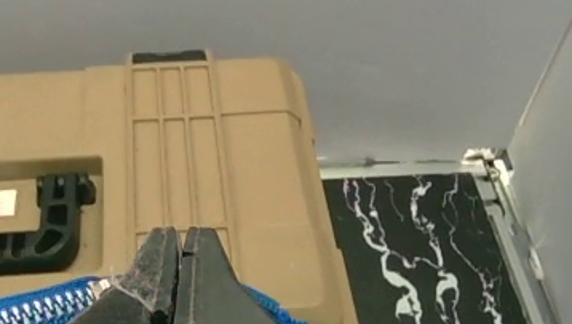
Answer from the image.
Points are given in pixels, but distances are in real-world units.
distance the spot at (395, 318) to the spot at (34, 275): 13.5 in
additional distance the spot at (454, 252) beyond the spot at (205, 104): 8.3 in
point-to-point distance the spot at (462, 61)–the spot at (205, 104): 11.3 in
